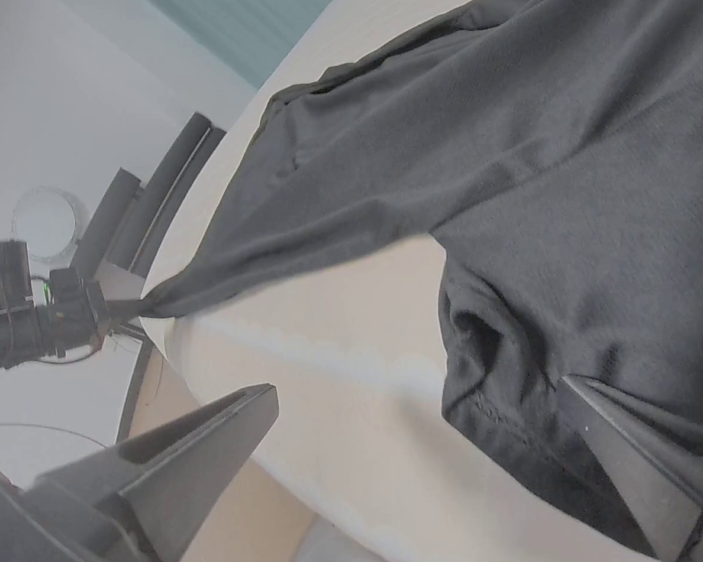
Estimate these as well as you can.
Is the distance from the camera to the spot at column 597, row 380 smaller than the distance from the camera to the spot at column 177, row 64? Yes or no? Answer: Yes.
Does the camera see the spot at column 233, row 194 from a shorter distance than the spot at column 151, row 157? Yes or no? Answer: Yes.
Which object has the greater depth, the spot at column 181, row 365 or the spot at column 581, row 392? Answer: The spot at column 181, row 365.
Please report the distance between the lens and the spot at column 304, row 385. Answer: 17.5 centimetres.
